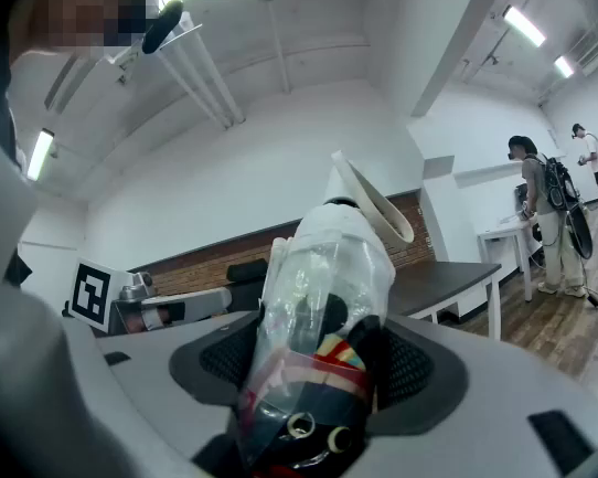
1. How far does the camera sit from point (337, 120)?
approximately 1.57 m
2. distance camera point (289, 177)
approximately 1.58 m
3. what is distance of point (212, 236) to the camera
approximately 1.65 m
4. Any idea how far point (405, 176) is from point (457, 318)?
approximately 1.56 m
5. Estimate the distance between the camera and point (457, 318).
approximately 1.16 m
6. Let me check the distance from point (212, 236) to point (463, 151).
approximately 3.04 m
7. How far from the camera would you say point (323, 382) is?
approximately 0.06 m
